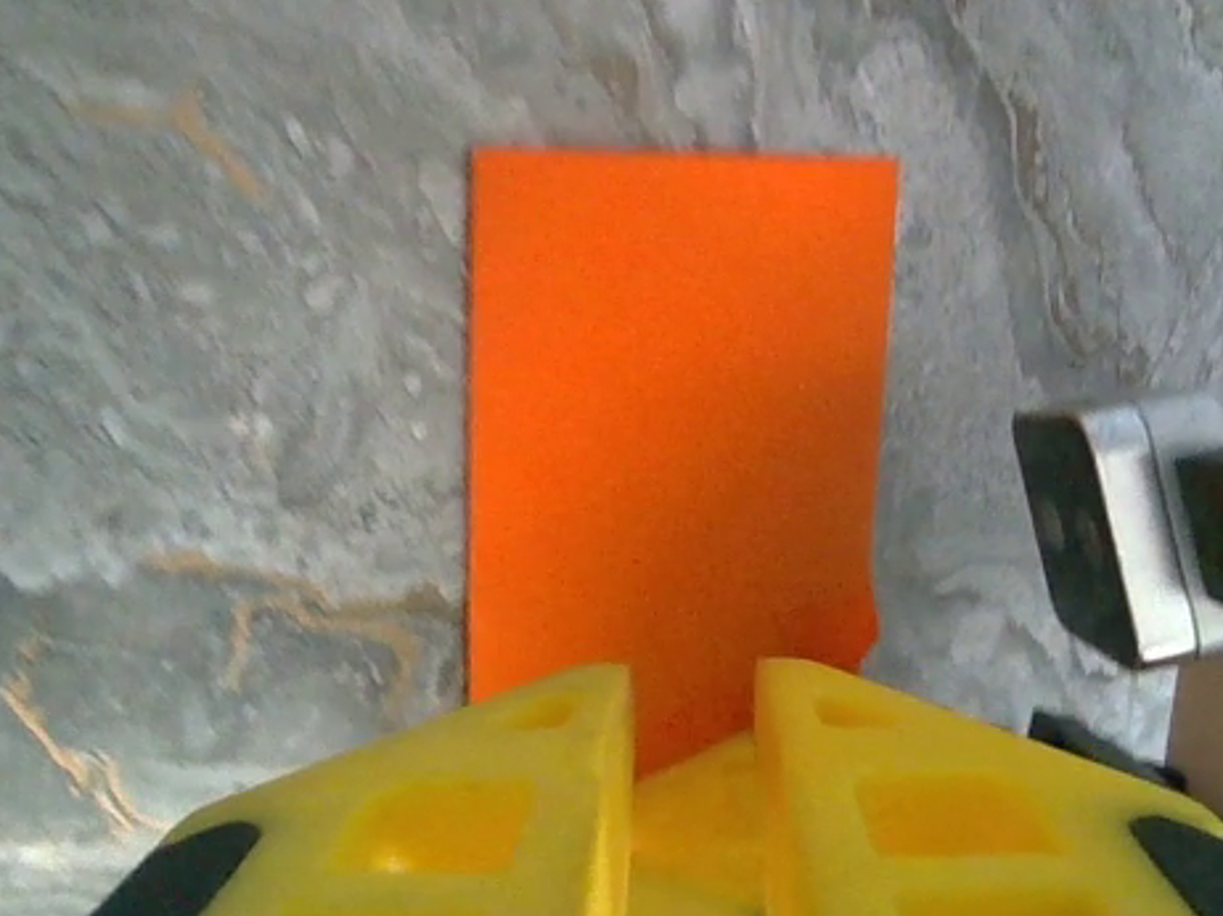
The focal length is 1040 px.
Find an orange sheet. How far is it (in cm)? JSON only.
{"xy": [676, 337], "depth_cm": 17.4}
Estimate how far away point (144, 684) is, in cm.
12.4
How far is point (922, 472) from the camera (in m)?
0.231
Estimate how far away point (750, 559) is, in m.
0.196
